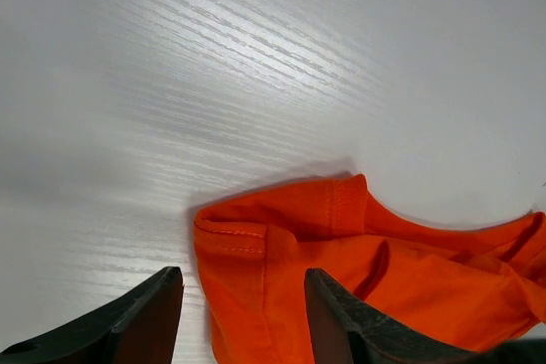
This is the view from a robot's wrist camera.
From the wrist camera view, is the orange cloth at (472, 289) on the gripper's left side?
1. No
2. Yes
1.
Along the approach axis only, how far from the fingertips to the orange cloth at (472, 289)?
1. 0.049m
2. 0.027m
1.
